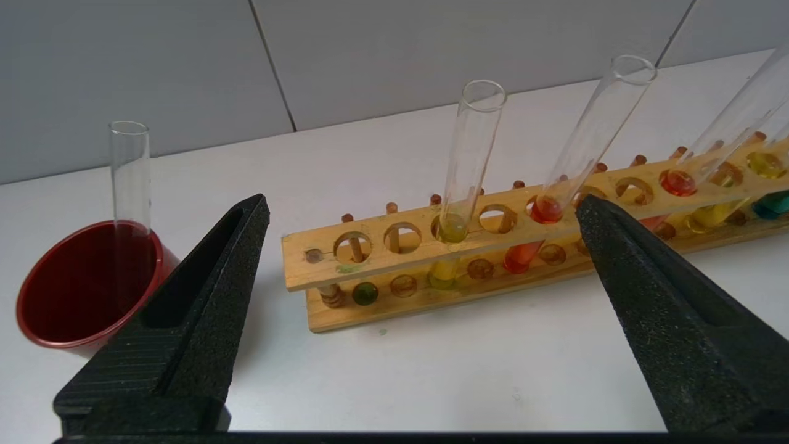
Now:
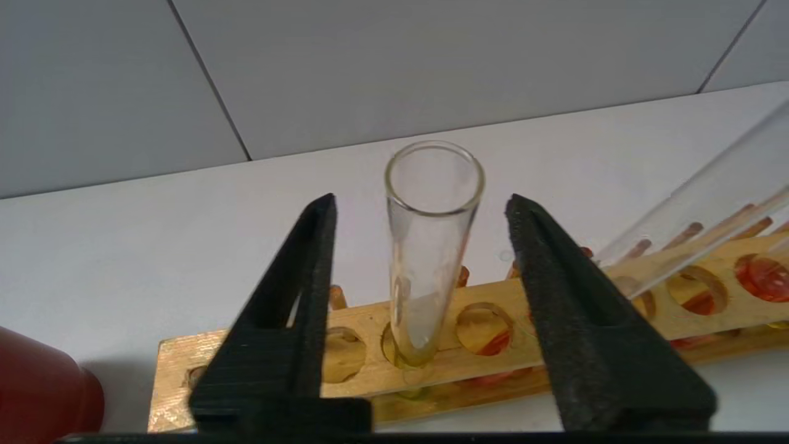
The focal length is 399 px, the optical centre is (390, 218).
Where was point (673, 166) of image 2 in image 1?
[632, 126]
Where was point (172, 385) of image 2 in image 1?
[296, 260]
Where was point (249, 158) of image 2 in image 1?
[295, 129]
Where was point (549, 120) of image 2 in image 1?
[535, 93]
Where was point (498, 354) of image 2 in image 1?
[508, 233]
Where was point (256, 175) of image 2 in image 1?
[301, 142]
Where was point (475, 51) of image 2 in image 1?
[477, 38]
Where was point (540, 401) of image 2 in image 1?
[534, 291]
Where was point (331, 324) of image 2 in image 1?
[395, 221]
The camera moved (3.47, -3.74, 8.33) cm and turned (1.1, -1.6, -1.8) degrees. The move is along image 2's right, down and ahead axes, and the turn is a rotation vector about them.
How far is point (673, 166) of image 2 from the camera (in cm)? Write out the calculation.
Same point in image 1: (632, 126)
Lens distortion: small
Without the rotation = (632, 126) rotated by (-1.1, 1.6, 1.8) degrees = (649, 140)
Disparity in y = 140 - 166 = -26 px
Pixels from centre = 140 - 218 = -78 px
Depth = (focal length × move down - pixels from centre × move ahead) / disparity = (399 × (-3.74) - (-78) × 8.33) / (-26) = (-1492.26 - (-649.74)) / (-26) = -842.52 / (-26) = 32.4 cm
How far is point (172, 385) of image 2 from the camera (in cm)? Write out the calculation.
Same point in image 1: (296, 260)
Lens distortion: small
Without the rotation = (296, 260) rotated by (-1.1, 1.6, 1.8) degrees = (306, 265)
Disparity in x = 306 - 172 = 134 px
Pixels from centre = 306 - 390 = -84 px
Depth = (focal length × move right - pixels from centre × move ahead) / disparity = (399 × 3.47 - (-84) × 8.33) / 134 = (1384.53 - (-699.72)) / 134 = 2084.25 / 134 = 15.6 cm
